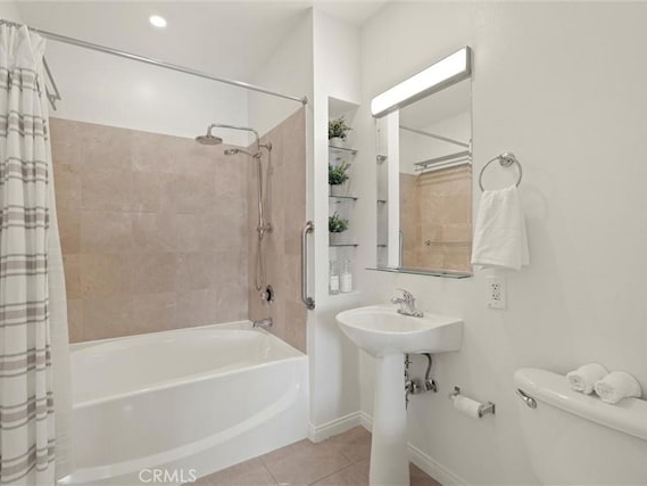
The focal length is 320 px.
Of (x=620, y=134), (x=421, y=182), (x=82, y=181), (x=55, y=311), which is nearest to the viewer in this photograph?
(x=620, y=134)

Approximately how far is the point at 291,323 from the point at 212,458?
889 mm

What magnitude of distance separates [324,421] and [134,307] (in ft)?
5.45

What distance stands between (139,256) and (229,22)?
5.93ft

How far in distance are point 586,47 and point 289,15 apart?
164cm

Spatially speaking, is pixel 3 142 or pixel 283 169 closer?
pixel 3 142

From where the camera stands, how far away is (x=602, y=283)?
3.66ft

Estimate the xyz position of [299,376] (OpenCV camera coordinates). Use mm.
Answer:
(-157, 849, 2017)

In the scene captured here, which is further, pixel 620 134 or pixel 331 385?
pixel 331 385

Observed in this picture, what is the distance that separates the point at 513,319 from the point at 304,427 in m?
1.40

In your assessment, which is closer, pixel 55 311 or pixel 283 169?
pixel 55 311

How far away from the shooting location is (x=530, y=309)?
1311mm

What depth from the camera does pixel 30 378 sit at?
1167 mm

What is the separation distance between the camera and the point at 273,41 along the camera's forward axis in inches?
90.9

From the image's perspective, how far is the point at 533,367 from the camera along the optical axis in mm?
1295

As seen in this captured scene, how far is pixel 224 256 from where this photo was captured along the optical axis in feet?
9.22

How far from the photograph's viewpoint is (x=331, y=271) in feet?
7.14

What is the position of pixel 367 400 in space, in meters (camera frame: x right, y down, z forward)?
(0.29, 1.05, 2.13)

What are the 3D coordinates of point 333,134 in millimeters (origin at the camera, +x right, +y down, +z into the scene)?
(65, -735, 2160)

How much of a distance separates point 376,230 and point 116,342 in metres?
2.06

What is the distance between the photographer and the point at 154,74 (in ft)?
8.23

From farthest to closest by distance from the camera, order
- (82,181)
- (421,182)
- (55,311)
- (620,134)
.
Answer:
(82,181) > (421,182) > (55,311) > (620,134)

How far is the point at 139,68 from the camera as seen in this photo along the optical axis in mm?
2451
